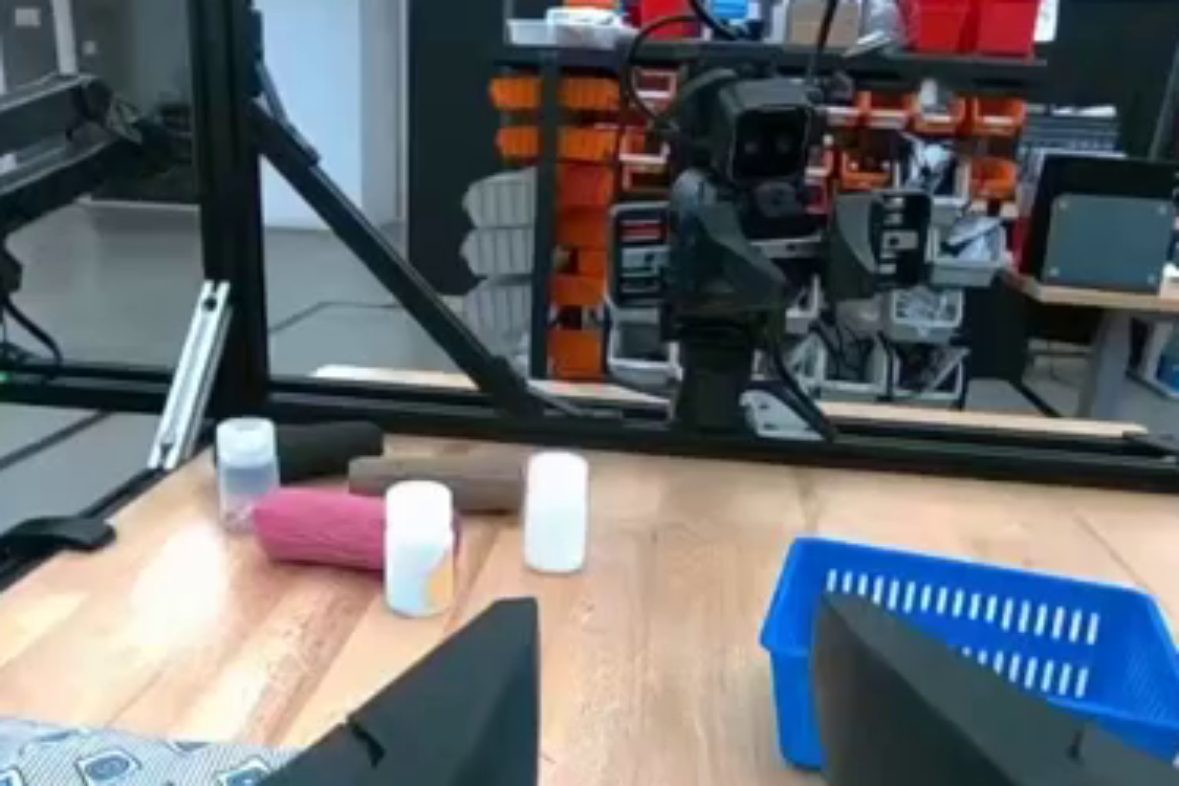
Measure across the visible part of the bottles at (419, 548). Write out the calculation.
Actual size ≈ 6.7 cm
Edges: (419, 482), (419, 617)
Size in the image = 617 − 482 = 135 px
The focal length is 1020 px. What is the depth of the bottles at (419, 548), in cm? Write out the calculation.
Depth = focal length × actual size / size in the image = 1020 × 6.7 / 135 = 50.6 cm
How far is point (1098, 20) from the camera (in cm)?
361.4
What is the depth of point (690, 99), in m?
0.616
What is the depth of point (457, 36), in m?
3.875
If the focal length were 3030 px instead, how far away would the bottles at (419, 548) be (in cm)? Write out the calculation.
Depth = focal length × actual size / size in the image = 3030 × 6.7 / 135 = 150.4 cm
